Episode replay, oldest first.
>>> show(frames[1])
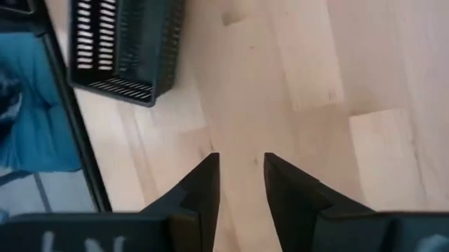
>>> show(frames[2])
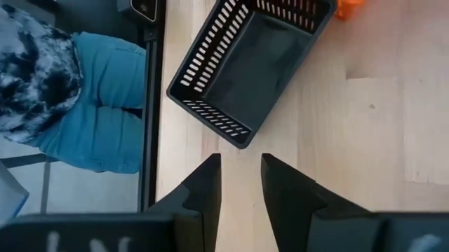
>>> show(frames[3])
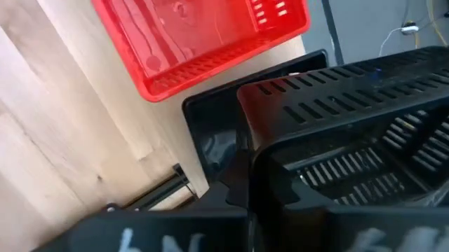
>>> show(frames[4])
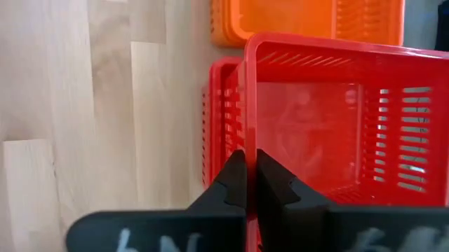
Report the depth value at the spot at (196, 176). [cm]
36.0cm
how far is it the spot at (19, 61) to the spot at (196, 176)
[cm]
26.5cm
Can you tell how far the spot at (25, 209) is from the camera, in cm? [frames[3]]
29.9cm
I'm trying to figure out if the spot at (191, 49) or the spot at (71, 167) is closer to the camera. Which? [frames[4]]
the spot at (71, 167)
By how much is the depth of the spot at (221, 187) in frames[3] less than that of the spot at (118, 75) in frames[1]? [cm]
21.6cm
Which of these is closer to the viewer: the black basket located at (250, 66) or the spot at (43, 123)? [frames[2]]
the black basket located at (250, 66)
